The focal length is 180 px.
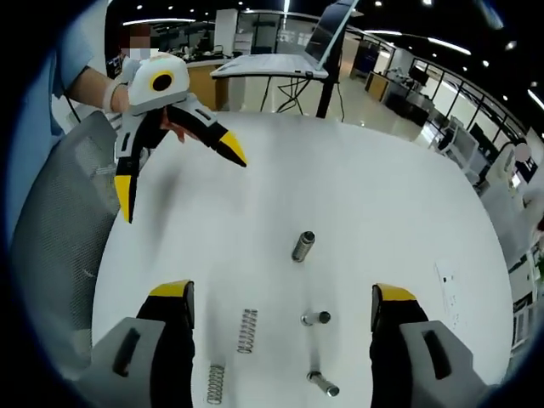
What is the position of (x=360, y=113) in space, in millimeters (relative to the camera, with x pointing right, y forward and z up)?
(1473, 2677, 1713)

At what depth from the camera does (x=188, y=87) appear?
16.3 cm

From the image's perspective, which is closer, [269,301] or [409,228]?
[269,301]

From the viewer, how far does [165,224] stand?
0.223m

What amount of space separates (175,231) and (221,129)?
15.0cm

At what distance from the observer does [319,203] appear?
0.277 metres

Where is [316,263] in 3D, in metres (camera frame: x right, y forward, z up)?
(0.048, 0.218, -0.070)

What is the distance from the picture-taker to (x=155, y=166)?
11.50 inches

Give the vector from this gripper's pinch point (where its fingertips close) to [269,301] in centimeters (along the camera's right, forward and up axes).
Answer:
(-1.5, 5.9, -4.2)

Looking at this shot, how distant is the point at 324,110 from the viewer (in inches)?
22.24

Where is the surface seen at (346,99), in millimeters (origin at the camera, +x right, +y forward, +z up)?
(1415, 3086, 2301)

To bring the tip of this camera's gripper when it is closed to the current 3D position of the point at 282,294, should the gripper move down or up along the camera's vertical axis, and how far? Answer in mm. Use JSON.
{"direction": "down", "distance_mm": 36}

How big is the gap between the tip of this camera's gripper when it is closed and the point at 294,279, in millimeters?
82

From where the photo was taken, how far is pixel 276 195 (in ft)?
0.911

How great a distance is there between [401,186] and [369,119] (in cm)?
299.4

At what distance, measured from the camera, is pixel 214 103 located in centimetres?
180.5

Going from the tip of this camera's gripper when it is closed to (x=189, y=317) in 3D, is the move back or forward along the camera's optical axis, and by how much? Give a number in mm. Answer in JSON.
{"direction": "back", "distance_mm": 48}

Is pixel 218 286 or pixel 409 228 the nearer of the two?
pixel 218 286

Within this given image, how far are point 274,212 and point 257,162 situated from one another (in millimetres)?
114

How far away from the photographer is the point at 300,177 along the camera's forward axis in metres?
0.308

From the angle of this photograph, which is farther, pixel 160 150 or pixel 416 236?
pixel 160 150

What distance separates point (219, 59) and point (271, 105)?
3.141 feet

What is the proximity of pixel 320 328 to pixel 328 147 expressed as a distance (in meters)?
0.353

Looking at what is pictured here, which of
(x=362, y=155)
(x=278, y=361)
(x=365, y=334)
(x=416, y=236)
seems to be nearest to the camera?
(x=278, y=361)

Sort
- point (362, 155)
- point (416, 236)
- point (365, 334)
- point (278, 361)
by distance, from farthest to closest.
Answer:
point (362, 155)
point (416, 236)
point (365, 334)
point (278, 361)

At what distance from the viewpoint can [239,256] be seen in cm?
21.3

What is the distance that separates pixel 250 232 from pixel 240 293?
82 millimetres
